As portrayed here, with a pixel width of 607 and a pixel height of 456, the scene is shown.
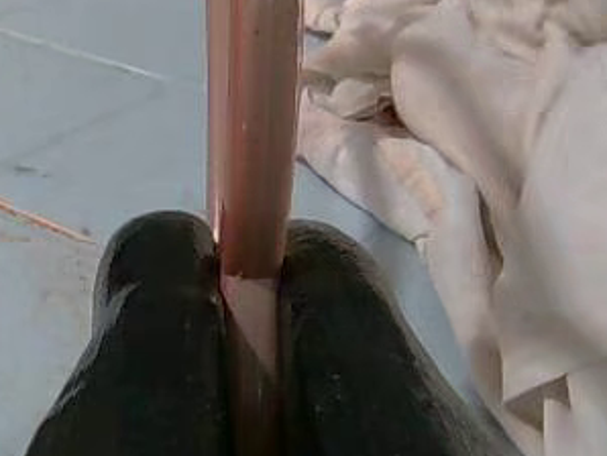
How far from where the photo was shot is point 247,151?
79mm

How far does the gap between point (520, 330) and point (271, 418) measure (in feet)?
0.46

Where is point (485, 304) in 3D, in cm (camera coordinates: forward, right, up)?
(22.6, 4.7, -2.0)

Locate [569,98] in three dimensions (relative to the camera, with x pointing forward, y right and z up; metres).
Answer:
(0.215, 0.065, 0.032)

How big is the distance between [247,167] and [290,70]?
0.01 meters

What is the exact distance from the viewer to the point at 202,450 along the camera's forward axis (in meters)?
0.06

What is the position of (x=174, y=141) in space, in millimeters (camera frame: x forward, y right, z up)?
(294, -47, 31)

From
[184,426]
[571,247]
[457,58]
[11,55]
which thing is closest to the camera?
[184,426]

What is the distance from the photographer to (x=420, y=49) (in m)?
0.27

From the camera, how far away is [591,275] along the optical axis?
18.7 centimetres

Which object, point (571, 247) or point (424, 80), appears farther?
point (424, 80)

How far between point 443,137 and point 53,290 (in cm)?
12.7

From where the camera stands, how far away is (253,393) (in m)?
0.08

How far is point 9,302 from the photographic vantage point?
0.697 ft

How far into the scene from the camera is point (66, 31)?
368 millimetres

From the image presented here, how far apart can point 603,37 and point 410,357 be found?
18.3 centimetres

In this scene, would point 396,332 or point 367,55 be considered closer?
point 396,332

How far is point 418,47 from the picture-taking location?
273mm

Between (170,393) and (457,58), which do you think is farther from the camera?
(457,58)

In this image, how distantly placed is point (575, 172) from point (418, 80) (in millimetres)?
83

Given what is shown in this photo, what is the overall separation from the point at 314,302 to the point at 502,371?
142 millimetres

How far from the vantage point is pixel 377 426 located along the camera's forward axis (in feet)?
0.21

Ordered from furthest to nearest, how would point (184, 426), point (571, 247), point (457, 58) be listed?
point (457, 58), point (571, 247), point (184, 426)
